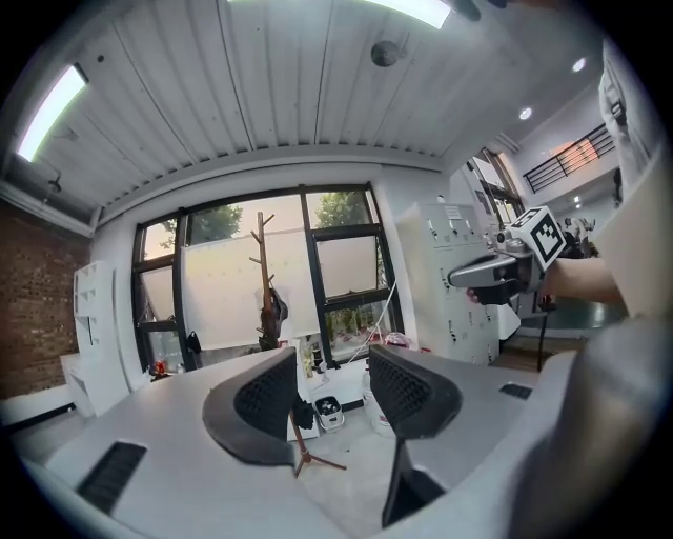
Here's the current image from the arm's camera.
**Question:** Let me know the depth of the stand at (265,278).
A. 0.44 m B. 0.79 m
**Answer:** B. 0.79 m

**Question:** Calculate the distance from point (266,136) to the stand at (265,278).
A. 1.61 m B. 1.08 m
**Answer:** A. 1.61 m

**Question:** Find the distance between point (351,292) and the camera.
A. 1.88 m B. 3.85 m C. 5.52 m D. 2.69 m
**Answer:** A. 1.88 m

**Question:** Quick check: how far is point (351,292) from point (348,182)?
A. 5.28 m B. 2.78 m C. 1.46 m D. 10.02 m
**Answer:** C. 1.46 m

**Question:** Looking at this photo, what's the depth of point (363,306)?
A. 3.64 m B. 1.91 m C. 6.93 m D. 13.21 m
**Answer:** B. 1.91 m

**Question:** Are the camera and point (348,182) separated by more than 3 m?
A. Yes B. No
**Answer:** B. No

**Question:** Which is nearer in depth, point (266,136) or point (200,231)?
A. point (200,231) B. point (266,136)
**Answer:** B. point (266,136)

